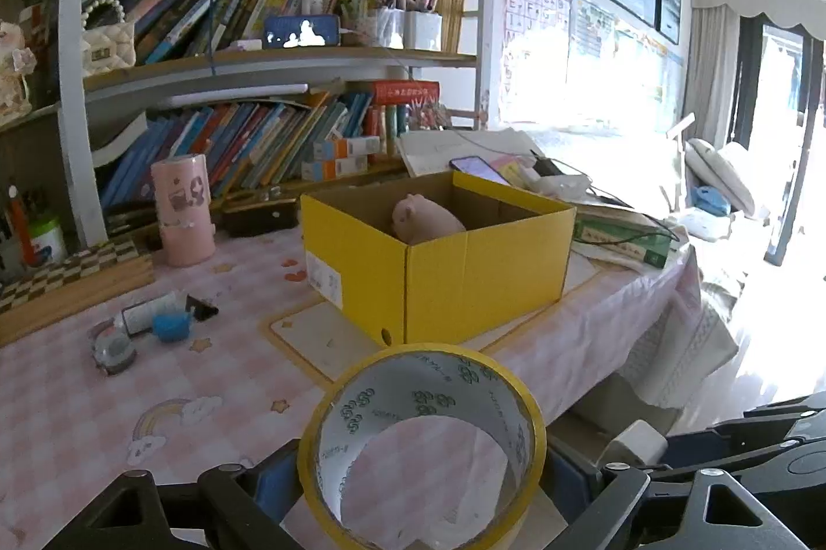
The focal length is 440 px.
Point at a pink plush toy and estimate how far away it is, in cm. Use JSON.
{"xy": [425, 219], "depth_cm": 52.0}
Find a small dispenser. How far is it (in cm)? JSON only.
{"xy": [173, 328], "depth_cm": 40.0}
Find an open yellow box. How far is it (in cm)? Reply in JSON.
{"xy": [483, 271], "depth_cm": 39.7}
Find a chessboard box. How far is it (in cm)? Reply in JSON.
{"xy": [71, 288], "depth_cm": 44.4}
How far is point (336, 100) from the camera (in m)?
0.849
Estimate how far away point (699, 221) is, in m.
2.003
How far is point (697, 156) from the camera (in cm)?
247.6
